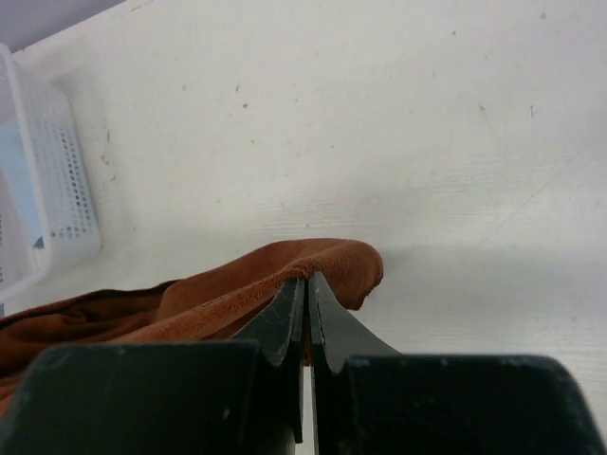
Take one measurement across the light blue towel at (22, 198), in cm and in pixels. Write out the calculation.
True span: about 18.8 cm
Endpoints: (4, 123), (34, 247)
Span in the image = sqrt((34 - 4)^2 + (247 - 123)^2) = 128 px
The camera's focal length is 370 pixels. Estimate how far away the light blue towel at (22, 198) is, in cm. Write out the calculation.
Distance from the camera = focal length * true span / span in the image = 370 * 18.8 / 128 = 54.3 cm
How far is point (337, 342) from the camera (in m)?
0.077
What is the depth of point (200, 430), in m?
0.030
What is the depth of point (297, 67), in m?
0.434
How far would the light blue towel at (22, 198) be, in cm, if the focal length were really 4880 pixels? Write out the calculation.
Distance from the camera = focal length * true span / span in the image = 4880 * 18.8 / 128 = 716.8 cm
